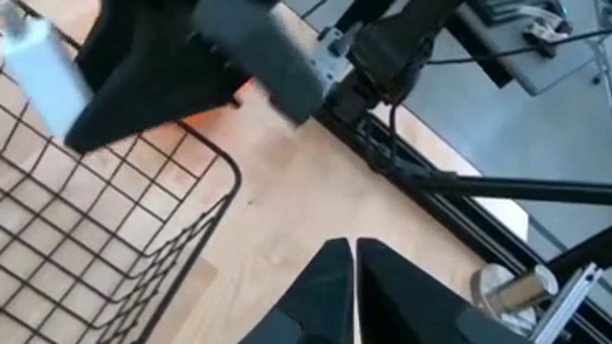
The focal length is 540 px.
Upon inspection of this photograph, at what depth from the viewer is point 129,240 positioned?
45.9 cm

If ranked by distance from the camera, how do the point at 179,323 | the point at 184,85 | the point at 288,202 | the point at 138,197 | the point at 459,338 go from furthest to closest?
the point at 288,202
the point at 138,197
the point at 179,323
the point at 184,85
the point at 459,338

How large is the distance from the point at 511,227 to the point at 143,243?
1.912ft

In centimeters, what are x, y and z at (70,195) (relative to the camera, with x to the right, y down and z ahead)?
(-19.9, 2.0, 45.0)

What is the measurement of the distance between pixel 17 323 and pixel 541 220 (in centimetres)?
271.0

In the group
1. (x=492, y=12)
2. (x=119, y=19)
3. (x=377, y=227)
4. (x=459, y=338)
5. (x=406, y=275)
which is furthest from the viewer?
(x=492, y=12)

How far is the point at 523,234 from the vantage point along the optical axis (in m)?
0.839

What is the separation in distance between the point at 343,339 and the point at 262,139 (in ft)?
1.868

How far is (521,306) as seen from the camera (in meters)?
0.678

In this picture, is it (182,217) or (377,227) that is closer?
(182,217)

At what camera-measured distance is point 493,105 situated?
10.615 ft

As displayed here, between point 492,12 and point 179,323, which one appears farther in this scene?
point 492,12

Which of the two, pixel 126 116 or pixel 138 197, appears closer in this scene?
pixel 126 116

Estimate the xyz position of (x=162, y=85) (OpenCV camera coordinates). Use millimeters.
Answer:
(-63, -38, 233)

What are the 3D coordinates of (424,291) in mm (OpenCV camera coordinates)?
(17, 18, 80)

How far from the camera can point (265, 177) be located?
59.6cm

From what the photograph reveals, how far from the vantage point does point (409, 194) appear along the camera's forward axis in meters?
0.728

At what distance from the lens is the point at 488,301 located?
67.5 centimetres

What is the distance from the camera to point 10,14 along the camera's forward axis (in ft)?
0.736

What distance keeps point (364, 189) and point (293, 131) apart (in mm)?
117

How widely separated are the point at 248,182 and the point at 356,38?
22.3 centimetres

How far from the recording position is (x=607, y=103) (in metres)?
4.622

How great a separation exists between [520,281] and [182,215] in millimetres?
432
